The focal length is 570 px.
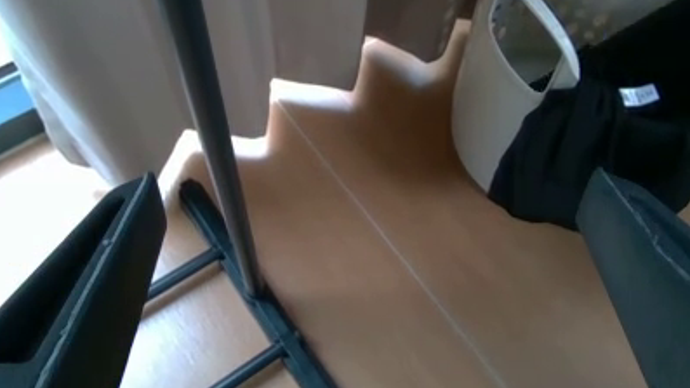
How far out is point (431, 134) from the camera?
0.95 m

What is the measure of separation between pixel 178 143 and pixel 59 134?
0.632 ft

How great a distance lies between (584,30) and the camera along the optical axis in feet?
3.10

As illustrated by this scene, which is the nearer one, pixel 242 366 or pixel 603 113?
pixel 603 113

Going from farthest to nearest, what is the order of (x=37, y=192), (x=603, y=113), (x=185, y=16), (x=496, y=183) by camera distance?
(x=37, y=192), (x=496, y=183), (x=603, y=113), (x=185, y=16)

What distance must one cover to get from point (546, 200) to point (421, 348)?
11.04 inches

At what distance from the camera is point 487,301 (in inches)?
32.20

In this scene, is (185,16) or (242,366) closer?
(185,16)

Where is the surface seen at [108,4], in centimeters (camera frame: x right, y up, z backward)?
(-25.0, 20.0, -60.0)

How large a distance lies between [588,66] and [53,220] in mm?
757

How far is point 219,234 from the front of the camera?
0.81 meters

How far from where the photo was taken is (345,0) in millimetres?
765

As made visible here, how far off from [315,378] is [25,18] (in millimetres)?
512

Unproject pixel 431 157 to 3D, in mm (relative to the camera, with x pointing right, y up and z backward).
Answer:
(141, 59, -931)

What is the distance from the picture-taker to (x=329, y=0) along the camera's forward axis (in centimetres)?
76.8

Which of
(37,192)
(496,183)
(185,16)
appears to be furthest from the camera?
(37,192)

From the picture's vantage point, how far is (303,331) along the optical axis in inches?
30.62

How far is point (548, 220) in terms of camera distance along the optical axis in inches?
25.63

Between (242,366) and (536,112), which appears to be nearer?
(536,112)

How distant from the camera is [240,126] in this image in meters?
0.84

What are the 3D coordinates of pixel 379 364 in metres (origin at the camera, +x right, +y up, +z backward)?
(0.047, -0.231, -0.763)

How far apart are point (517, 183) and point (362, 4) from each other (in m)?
0.32

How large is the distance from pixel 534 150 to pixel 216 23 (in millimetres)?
390
